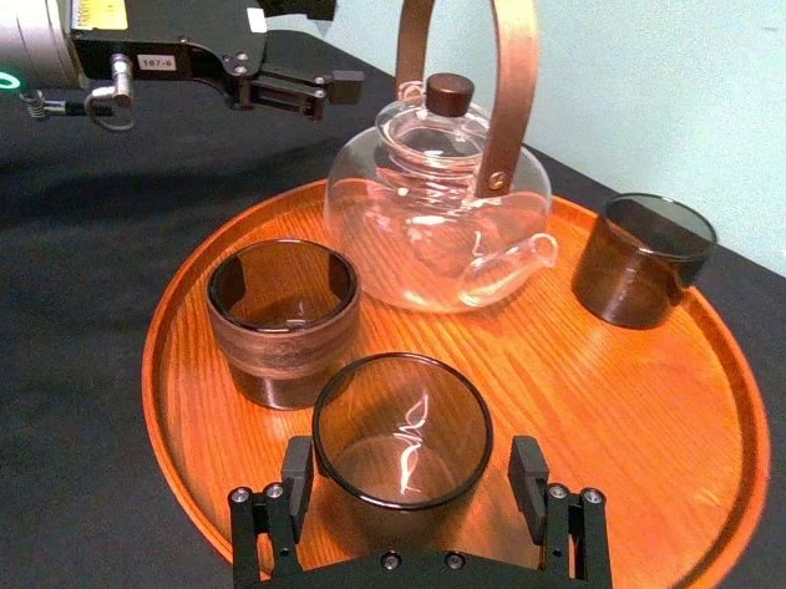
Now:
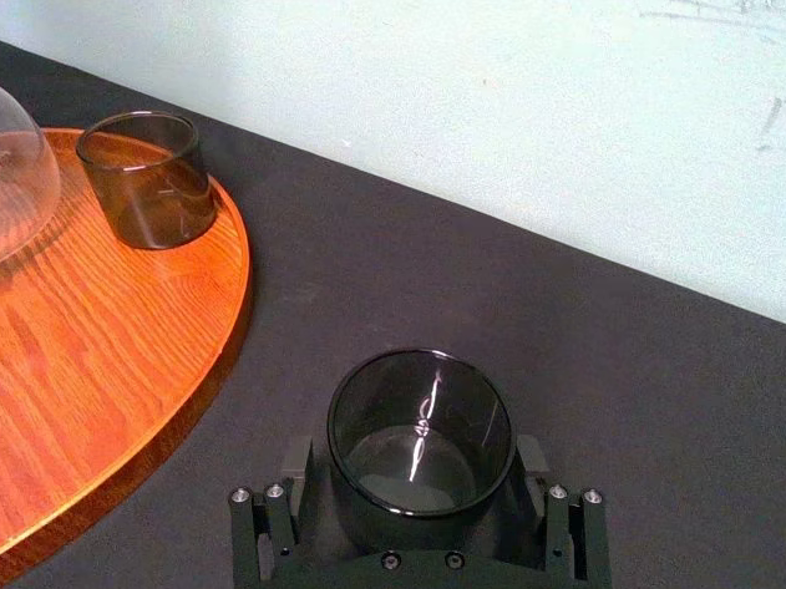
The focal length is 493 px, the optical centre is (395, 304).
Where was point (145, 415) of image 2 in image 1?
[678, 512]
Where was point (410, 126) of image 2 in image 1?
out of view
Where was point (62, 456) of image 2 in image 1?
[611, 529]
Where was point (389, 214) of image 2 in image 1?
out of view
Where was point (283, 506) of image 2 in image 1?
on the gripper
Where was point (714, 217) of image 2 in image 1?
out of view
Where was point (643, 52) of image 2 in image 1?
out of view
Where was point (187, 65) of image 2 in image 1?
[611, 143]
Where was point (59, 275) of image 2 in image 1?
[539, 330]
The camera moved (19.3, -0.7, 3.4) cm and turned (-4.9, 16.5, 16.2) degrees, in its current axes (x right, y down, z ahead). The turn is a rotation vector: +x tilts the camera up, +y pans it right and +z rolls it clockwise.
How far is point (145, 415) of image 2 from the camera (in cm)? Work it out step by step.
In image 1: (678, 512)
Lens distortion: small
Without the rotation = (678, 512) rotated by (4.9, -16.5, -16.2) degrees = (542, 387)
Parallax in x = 542 - 145 = 397 px
Pixels from centre = 542 - 395 = 147 px
Depth = (focal length * move right - pixels from centre * move ahead) / parallax = (493 * 19.3 - 147 * 3.4) / 397 = (9514.9 - 499.8) / 397 = 9015.1 / 397 = 22.7 cm
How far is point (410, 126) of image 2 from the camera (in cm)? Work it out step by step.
In image 1: out of view, so can't triangulate
Depth by eye ≈ 35.2 cm
